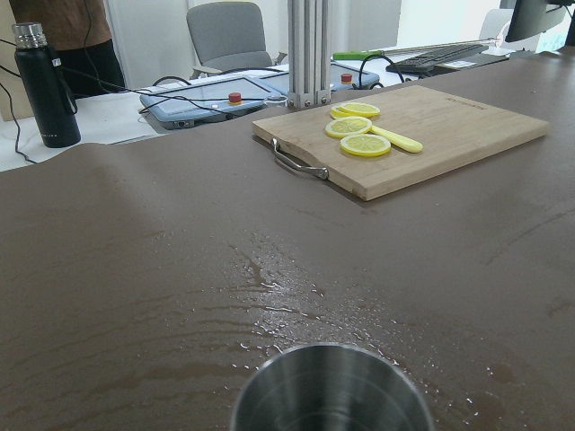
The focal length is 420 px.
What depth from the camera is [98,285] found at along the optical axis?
1.059 ft

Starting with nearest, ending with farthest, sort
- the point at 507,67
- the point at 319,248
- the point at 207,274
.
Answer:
the point at 207,274, the point at 319,248, the point at 507,67

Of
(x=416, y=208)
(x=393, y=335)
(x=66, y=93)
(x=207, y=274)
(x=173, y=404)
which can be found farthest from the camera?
(x=66, y=93)

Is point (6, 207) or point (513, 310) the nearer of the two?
point (513, 310)

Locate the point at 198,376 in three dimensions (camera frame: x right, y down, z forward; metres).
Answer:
(-0.054, 0.095, 0.251)

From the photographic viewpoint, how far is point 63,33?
1260mm

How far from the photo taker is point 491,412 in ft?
0.745

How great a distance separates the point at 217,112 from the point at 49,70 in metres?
0.326

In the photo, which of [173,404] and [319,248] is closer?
[173,404]

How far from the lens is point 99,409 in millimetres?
234

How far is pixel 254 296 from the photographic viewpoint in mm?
309

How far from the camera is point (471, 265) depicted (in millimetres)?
334

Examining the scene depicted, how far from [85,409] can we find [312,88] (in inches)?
21.52

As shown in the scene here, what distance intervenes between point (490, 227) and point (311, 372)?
0.802 feet

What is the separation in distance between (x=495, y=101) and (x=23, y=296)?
0.712 metres

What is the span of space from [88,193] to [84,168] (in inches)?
2.66

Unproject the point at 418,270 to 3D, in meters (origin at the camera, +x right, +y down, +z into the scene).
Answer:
(0.103, 0.042, 0.330)

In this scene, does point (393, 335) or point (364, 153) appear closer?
point (393, 335)

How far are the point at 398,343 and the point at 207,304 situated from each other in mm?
135

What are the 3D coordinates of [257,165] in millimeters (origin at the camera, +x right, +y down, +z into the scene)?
(-37, -63, 501)

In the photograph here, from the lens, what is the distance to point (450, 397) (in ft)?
0.773

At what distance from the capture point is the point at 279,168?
0.494 m

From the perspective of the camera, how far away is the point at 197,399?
0.781 feet
